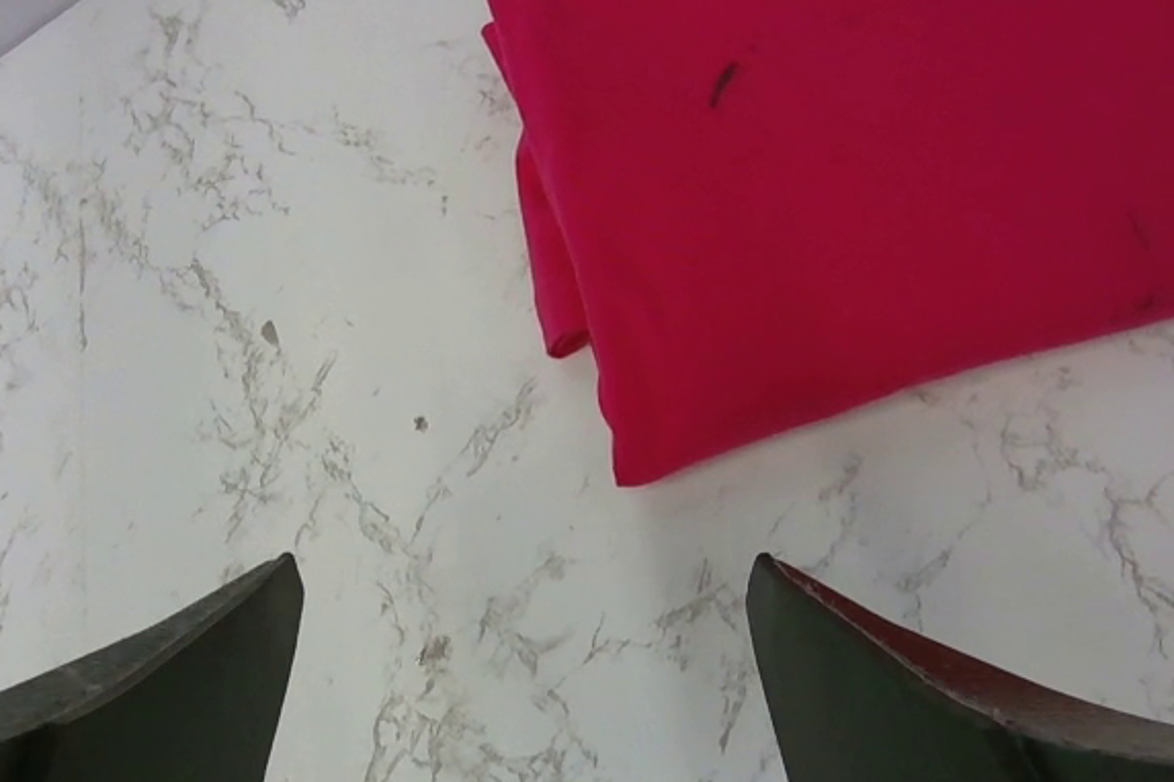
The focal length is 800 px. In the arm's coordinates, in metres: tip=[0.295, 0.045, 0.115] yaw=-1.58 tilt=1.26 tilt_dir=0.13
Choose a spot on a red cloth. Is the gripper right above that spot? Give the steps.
Red cloth: at (814, 195)
Spot straight below the gripper: (666, 650)
Gap right in the picture ≈ 0.061 m
Gap up in the picture ≈ 0.120 m
Picture right, in the arm's axes = (cos(yaw), sin(yaw)) = (cos(-1.58), sin(-1.58)) = (-0.009, -1.000)
Picture up, in the arm's axes = (-sin(yaw), cos(yaw)) = (1.000, -0.009)
Move = gap right × picture right + gap up × picture up = 0.061 × (-0.009, -1.000) + 0.120 × (1.000, -0.009) = (0.119, -0.062) m
Target = tip + move = (0.295, 0.045) + (0.119, -0.062) = (0.414, -0.017) m
Length of the move = √(0.119² + (-0.062)²) = 0.134 m
Lined up (within 0.02 m)? 0.134 ≥ 0.02, so no
